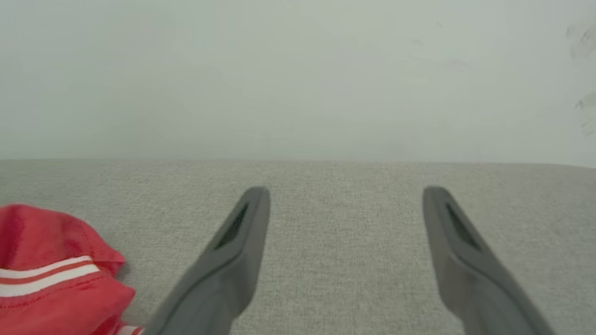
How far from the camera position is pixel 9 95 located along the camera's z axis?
0.632m

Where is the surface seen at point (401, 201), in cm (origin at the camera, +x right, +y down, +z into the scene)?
(9.1, 3.0, 33.1)

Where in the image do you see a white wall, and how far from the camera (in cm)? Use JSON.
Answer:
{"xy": [344, 13], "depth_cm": 51.4}

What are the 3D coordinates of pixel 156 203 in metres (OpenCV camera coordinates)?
(-0.119, 0.031, 0.341)

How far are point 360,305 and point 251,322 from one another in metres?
0.065

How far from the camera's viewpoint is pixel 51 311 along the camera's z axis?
0.187m

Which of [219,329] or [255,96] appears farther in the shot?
[255,96]

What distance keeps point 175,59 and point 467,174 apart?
428mm

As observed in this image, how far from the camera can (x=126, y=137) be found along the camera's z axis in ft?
2.099

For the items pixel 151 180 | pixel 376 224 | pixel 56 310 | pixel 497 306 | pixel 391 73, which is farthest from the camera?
pixel 391 73

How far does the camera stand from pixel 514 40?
0.498 m

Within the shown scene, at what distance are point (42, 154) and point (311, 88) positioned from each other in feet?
1.512

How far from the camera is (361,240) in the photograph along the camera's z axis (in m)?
0.281

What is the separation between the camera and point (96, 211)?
0.334 metres

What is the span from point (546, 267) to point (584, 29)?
1.333ft

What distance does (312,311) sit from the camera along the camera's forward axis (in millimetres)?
226

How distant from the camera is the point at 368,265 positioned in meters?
0.258

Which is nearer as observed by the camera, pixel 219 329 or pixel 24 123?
pixel 219 329
